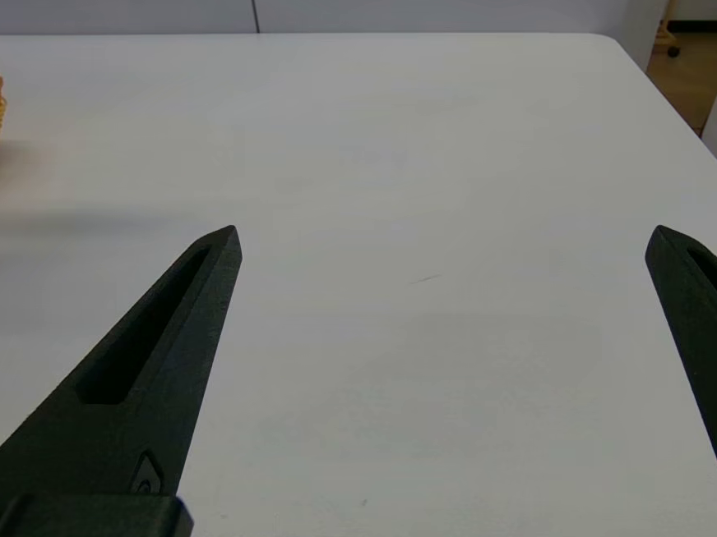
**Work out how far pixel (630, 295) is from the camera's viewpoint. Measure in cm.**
31.6

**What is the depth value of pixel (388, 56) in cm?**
57.4

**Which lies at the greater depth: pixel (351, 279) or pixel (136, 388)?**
pixel (351, 279)

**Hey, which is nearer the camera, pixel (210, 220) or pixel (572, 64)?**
pixel (210, 220)

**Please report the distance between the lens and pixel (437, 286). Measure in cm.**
32.9

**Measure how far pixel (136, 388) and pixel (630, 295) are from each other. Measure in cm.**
30.7

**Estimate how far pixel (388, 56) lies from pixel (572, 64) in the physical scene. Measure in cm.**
19.5

